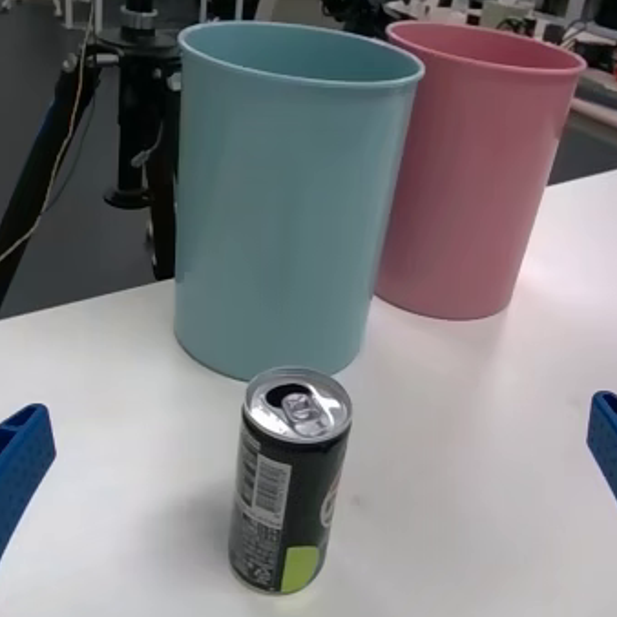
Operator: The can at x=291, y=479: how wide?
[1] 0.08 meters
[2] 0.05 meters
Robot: [2] 0.05 meters
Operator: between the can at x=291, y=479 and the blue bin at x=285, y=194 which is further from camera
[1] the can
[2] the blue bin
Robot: [2] the blue bin
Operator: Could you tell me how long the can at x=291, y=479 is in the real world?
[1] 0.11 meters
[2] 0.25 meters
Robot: [1] 0.11 meters
